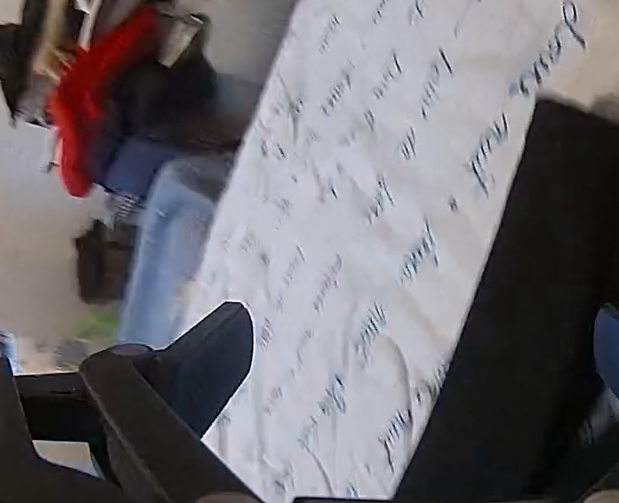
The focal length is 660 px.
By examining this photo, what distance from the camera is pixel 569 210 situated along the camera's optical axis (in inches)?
6.89

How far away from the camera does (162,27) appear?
82.71 inches

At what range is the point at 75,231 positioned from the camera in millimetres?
3215

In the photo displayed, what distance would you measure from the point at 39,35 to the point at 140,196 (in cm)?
71.4

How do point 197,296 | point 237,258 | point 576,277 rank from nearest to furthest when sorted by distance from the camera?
point 576,277 < point 237,258 < point 197,296

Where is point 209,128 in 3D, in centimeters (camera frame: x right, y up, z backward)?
(-32.3, 38.2, -207.2)

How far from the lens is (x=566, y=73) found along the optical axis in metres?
0.200

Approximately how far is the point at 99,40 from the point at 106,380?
218.7 centimetres

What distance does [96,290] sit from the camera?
120.12 inches

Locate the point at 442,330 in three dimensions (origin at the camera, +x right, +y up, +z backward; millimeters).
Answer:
(51, -31, -255)

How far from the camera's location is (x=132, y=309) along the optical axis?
1.533 meters

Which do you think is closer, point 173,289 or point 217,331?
point 217,331

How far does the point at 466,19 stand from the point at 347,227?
0.451 feet

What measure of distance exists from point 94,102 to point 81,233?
55.74 inches

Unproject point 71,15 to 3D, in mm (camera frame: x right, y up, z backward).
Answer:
(-857, 784, -2117)

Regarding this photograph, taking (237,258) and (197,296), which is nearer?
(237,258)

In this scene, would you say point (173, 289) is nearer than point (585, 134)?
No

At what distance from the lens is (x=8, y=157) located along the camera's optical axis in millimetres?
2875

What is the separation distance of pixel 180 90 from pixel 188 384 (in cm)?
201.3

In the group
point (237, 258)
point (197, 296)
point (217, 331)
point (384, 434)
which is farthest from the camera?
point (197, 296)

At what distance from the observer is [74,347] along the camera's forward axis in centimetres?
268.6

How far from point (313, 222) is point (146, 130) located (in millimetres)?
1697

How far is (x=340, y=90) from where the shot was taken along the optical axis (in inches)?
16.46
